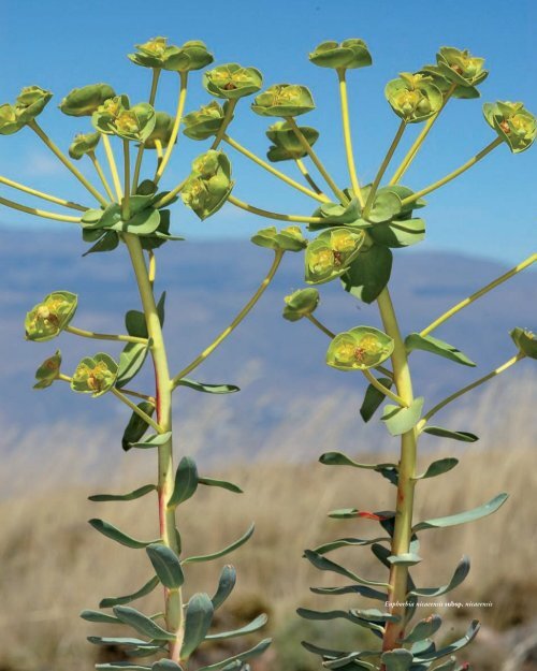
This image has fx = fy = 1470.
Can you tell how far the oval leaf at [197, 623] is from the camera? around 0.456 m
Please report the distance between the lens and the blue-green leaf at [464, 514]. around 0.473 m
